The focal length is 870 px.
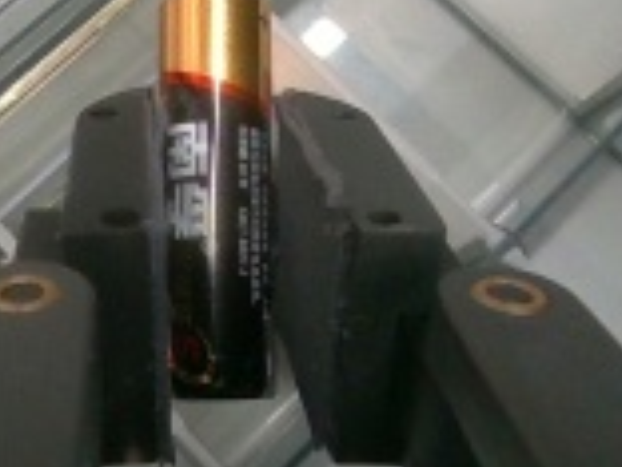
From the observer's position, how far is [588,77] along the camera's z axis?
0.164 meters

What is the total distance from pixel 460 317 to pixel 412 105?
0.315 ft

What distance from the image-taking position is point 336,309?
8.5 centimetres

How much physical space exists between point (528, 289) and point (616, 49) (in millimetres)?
83

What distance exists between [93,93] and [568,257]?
3.65 inches

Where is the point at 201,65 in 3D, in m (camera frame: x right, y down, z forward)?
(-0.012, -0.019, 0.095)

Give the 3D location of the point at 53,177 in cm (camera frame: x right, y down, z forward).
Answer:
(-4.7, -1.0, 15.4)

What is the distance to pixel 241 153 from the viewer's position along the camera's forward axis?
0.096 metres

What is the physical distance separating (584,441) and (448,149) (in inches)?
4.26

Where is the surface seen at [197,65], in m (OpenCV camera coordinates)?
(-0.013, -0.019, 0.096)

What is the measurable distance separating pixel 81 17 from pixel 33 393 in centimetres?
7.8

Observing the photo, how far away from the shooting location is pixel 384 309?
3.36 inches

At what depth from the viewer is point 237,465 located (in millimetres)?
148

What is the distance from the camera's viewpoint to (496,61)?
0.176 m

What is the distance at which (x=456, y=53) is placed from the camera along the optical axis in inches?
6.87

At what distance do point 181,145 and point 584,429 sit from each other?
0.051m

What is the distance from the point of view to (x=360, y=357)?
8.6 cm

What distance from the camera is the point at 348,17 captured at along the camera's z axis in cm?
17.2
